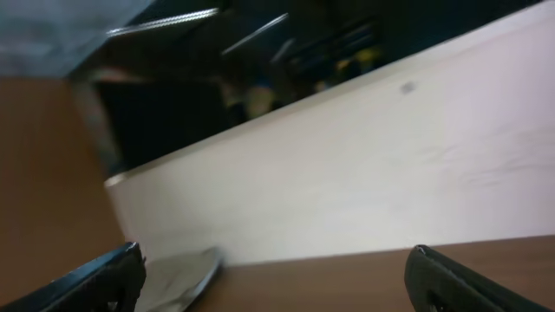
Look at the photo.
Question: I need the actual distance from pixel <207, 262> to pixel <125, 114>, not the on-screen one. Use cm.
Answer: 67.1 cm

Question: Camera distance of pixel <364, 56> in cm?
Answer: 64.4 cm

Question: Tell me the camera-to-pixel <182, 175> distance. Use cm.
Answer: 84.8 cm

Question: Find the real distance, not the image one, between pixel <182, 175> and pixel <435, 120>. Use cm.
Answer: 67.7 cm

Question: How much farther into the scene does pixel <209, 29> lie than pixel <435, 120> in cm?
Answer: 33.9 cm

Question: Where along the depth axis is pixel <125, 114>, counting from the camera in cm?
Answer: 108.7 cm

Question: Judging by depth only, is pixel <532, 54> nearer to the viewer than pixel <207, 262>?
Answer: Yes

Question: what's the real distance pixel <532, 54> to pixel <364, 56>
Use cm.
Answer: 29.2 cm

